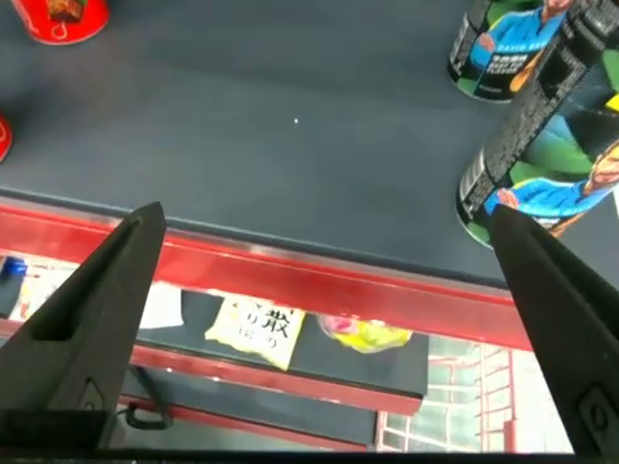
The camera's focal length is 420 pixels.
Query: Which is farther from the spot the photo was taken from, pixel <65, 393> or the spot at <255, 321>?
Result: the spot at <255, 321>
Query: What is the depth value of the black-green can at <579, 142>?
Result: 18.0 centimetres
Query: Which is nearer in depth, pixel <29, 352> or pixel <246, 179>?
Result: pixel <29, 352>
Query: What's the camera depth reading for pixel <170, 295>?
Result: 65.1 centimetres
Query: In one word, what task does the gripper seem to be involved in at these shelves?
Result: Restocking
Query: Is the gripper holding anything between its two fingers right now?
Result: No, nothing is between them.
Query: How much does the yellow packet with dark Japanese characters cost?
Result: Can't tell from the photo.
